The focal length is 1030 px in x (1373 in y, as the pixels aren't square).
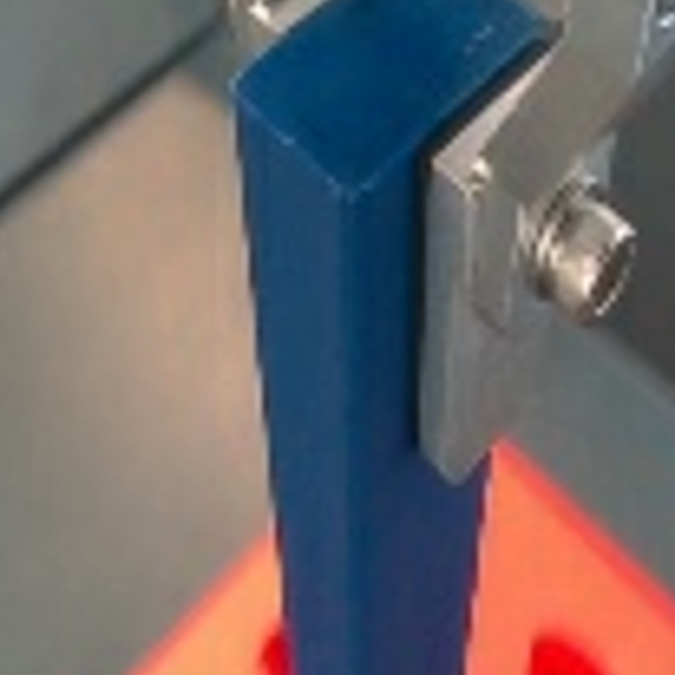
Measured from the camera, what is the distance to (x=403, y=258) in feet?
0.408

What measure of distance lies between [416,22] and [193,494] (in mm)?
383

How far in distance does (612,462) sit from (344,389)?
39.6cm

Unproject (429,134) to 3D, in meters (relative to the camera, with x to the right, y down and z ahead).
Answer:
(0.010, -0.017, 0.118)

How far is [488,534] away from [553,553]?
28mm

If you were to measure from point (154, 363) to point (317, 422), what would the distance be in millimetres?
407

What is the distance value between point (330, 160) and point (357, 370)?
0.022m

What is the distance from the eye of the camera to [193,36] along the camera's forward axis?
66.2cm

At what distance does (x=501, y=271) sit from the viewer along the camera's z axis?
0.379 ft

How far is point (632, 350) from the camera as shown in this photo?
20.93 inches

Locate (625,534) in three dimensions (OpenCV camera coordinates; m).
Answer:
(0.137, 0.070, 0.480)

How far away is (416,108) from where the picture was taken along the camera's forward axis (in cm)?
12.0

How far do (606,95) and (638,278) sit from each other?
433mm

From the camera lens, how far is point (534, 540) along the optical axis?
1.379 feet

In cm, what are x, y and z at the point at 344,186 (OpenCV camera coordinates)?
(0.1, -1.2, 11.5)

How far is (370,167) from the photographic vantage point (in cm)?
11.5

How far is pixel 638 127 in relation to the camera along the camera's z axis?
1.629 feet

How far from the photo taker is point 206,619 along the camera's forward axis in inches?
15.82
